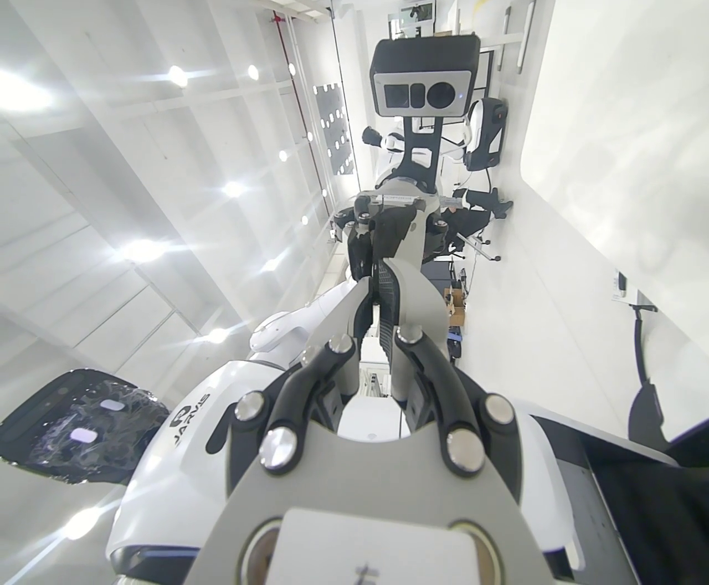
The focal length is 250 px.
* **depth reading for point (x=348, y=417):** 1.3 feet.
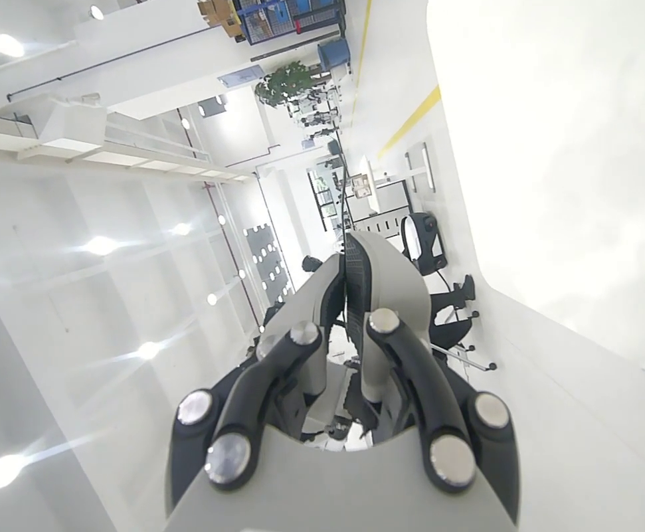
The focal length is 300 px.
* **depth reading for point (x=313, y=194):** 24.7 feet.
